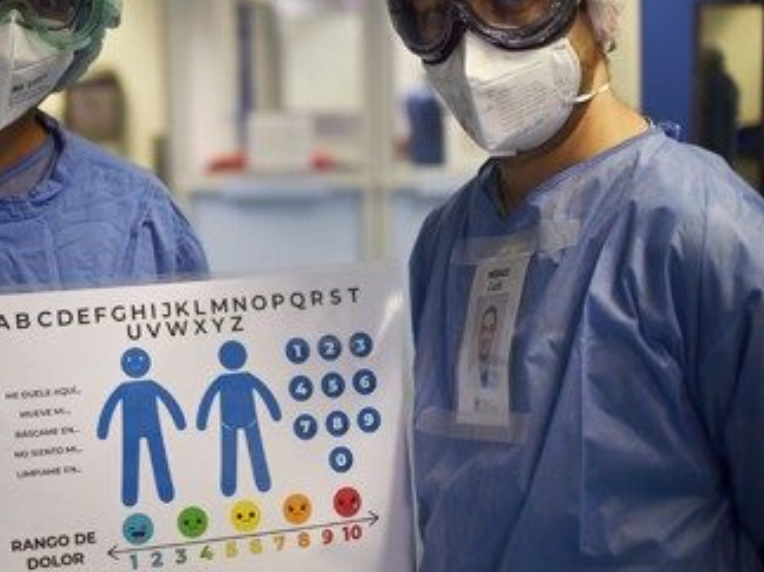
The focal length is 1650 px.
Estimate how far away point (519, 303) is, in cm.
137.6
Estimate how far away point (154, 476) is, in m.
1.34
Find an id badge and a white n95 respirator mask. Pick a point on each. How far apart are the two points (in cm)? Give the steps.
Id badge: pixel (490, 341), depth ≈ 139.3 cm
White n95 respirator mask: pixel (509, 93), depth ≈ 136.6 cm
Offset in the image plane ≈ 20.8 cm
Depth offset = 139.3 - 136.6 = 2.7 cm
Distance = sqrt(offset in the image plane^2 + depth offset^2) = sqrt(20.8^2 + 2.7^2) = 21.0 cm
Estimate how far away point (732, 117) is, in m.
1.73
